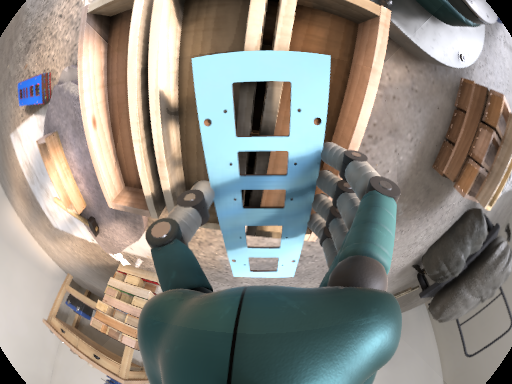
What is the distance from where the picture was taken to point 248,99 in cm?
11.3

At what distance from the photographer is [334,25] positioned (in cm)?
9.6

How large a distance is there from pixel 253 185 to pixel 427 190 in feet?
1.76

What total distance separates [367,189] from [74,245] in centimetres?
134.7

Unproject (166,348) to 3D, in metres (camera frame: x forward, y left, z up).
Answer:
(0.026, 0.020, -0.035)

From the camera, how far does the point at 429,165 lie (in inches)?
12.00

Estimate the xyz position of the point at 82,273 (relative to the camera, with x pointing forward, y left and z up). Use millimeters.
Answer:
(1034, 1682, -790)

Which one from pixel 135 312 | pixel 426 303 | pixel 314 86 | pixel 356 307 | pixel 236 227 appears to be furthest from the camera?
pixel 426 303

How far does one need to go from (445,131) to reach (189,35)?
538 mm

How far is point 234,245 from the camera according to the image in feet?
0.60

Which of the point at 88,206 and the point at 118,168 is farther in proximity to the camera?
the point at 88,206

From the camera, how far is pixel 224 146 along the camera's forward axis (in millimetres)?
118

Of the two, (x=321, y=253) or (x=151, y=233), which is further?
(x=321, y=253)

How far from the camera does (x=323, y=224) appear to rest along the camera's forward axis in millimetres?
146

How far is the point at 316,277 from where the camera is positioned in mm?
605

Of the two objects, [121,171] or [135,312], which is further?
[135,312]

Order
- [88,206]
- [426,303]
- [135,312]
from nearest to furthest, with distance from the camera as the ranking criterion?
[88,206] < [135,312] < [426,303]

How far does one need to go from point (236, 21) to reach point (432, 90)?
1.324 feet

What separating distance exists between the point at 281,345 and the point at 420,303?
330.7 cm

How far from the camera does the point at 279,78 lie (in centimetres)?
9.0

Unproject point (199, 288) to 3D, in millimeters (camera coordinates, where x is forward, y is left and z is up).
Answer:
(71, 26, -44)

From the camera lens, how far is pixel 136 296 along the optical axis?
0.55m

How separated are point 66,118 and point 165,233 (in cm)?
44.3
